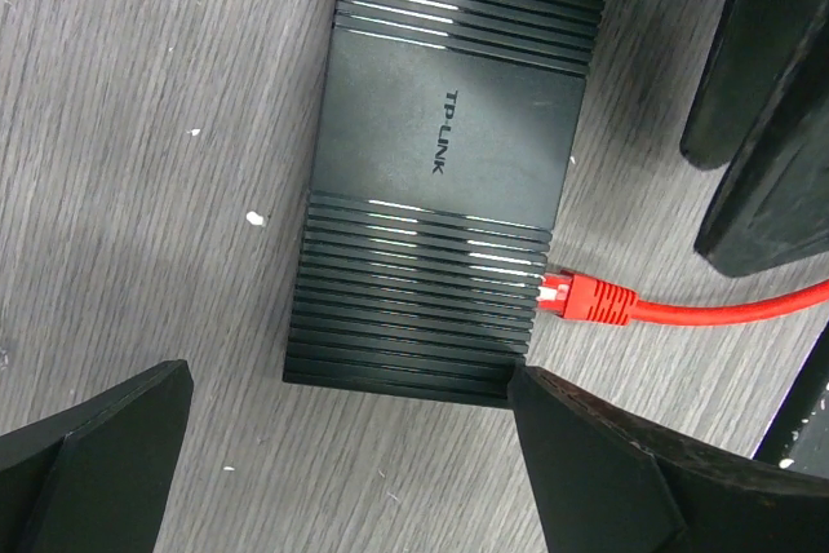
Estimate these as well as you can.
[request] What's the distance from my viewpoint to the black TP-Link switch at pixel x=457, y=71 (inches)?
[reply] 5.3 inches
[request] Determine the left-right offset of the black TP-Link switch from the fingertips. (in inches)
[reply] right 1.1 inches
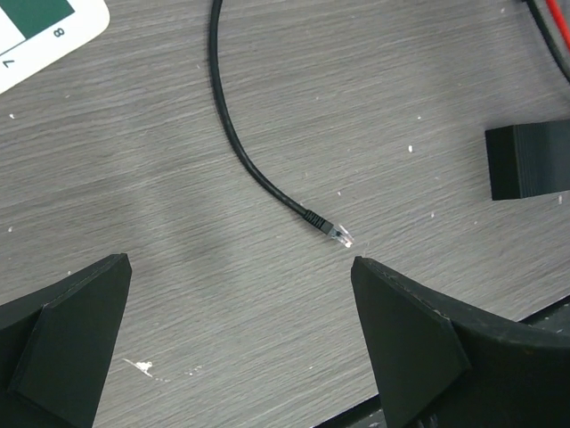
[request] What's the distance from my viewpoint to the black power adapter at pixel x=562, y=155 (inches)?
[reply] 13.8 inches
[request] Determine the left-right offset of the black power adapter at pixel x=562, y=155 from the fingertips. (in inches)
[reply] right 11.6 inches
